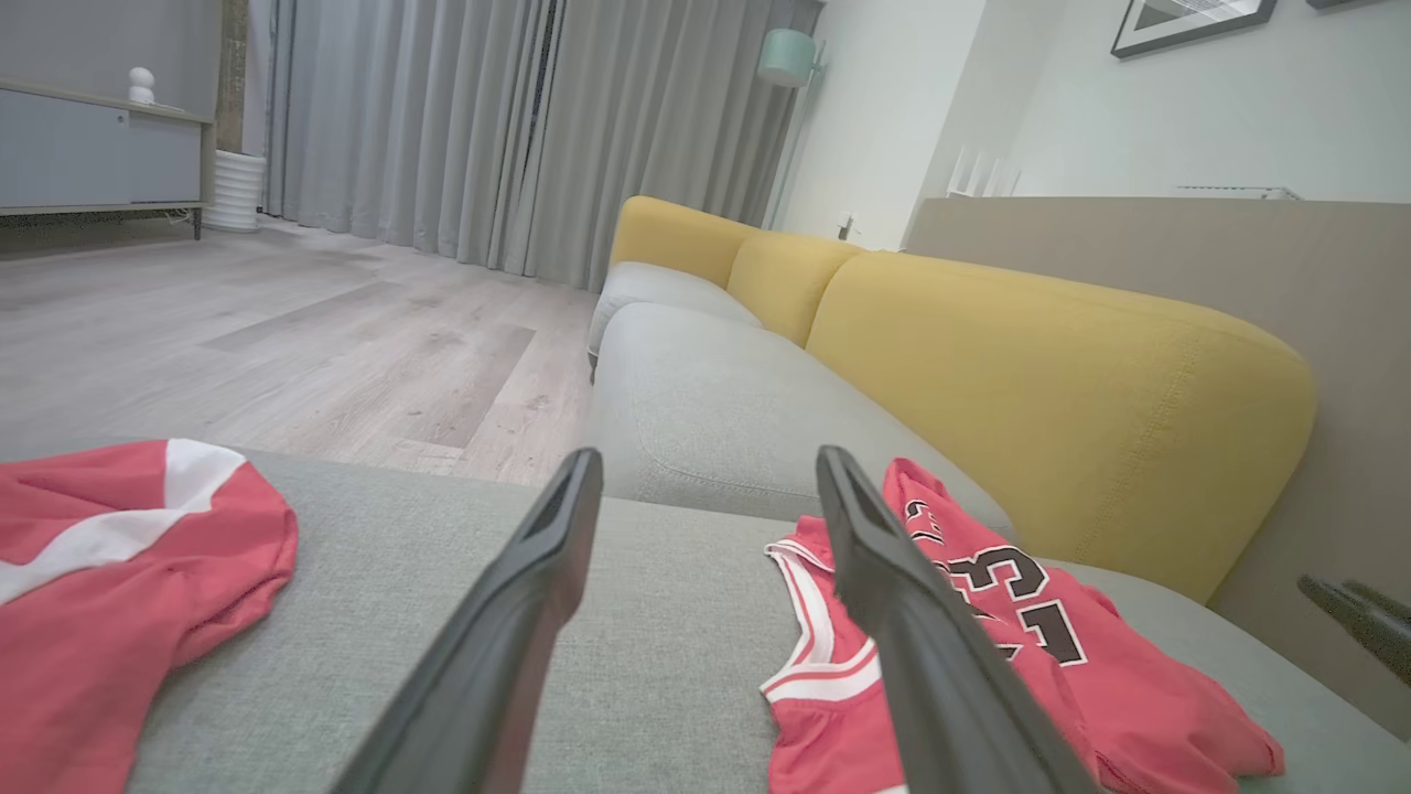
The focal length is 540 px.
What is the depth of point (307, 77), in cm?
287.6
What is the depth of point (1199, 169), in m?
1.164
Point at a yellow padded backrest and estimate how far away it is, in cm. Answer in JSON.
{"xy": [1115, 404], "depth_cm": 69.2}
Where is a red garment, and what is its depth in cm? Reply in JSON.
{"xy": [149, 527], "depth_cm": 22.6}
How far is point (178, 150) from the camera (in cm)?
194.0
